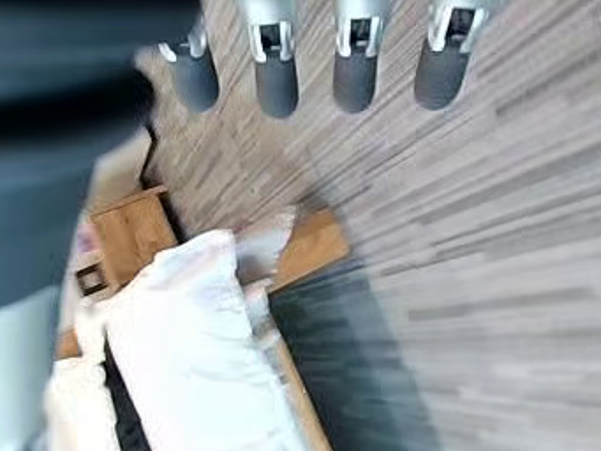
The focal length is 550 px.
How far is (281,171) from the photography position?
4.622ft

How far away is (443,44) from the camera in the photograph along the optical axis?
5.94 inches

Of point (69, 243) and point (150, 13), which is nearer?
point (150, 13)

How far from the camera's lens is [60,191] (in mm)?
94

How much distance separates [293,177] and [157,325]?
49.9 centimetres

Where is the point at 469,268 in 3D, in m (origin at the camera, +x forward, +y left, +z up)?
(0.983, -0.292, -0.073)

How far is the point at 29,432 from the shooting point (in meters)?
0.13

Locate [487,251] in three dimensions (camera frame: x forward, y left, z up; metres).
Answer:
(0.930, -0.305, -0.040)

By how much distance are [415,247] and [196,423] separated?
1.755ft

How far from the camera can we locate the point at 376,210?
1.14 metres

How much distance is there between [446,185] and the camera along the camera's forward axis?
37.41 inches

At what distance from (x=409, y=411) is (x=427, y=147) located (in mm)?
674

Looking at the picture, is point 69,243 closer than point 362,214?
Yes

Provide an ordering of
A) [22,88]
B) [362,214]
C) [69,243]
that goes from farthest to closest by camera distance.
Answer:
[362,214], [69,243], [22,88]

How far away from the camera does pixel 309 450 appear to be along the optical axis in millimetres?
1144

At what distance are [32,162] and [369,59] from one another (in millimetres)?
117

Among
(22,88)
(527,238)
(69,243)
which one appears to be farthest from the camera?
(527,238)

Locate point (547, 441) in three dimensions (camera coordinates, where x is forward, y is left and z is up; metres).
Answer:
(0.989, -0.416, -0.364)

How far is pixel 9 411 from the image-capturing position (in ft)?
0.40

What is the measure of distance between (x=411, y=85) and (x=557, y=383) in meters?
0.53

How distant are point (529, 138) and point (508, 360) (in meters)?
0.41

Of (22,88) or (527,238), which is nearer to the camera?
(22,88)

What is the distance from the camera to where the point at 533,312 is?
2.962 feet
